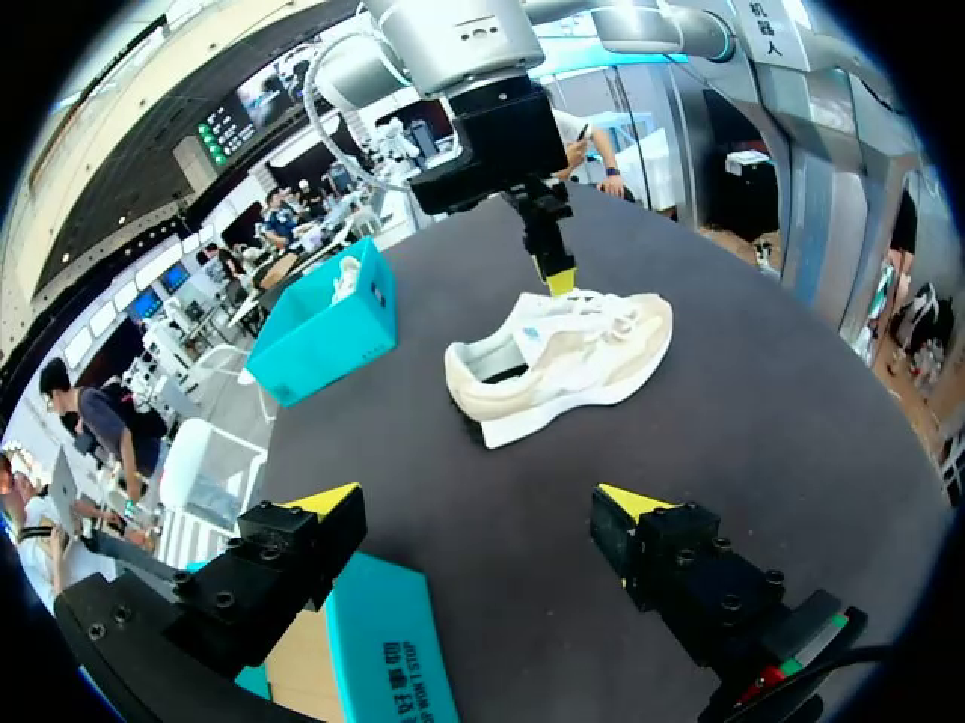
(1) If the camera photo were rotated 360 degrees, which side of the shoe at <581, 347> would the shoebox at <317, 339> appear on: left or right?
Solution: left
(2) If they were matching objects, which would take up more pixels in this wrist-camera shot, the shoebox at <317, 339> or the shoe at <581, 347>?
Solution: the shoe
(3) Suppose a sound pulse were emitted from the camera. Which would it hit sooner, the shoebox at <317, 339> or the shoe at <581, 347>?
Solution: the shoe
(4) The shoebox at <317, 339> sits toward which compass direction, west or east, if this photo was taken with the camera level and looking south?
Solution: east
